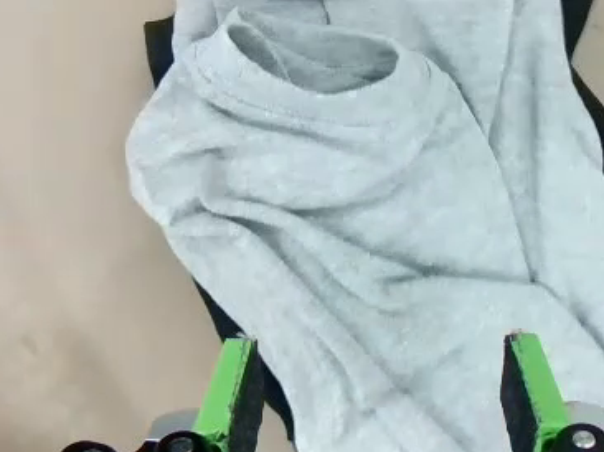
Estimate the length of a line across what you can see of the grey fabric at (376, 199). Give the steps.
Real span ≈ 18.2 cm
Edge pixels: (203, 286), (578, 98)
Apparent span = √((578 - 203)² + (286 - 98)²) = 419 px
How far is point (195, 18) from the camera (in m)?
0.246
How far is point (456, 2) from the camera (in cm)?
24.7
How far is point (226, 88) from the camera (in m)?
0.221
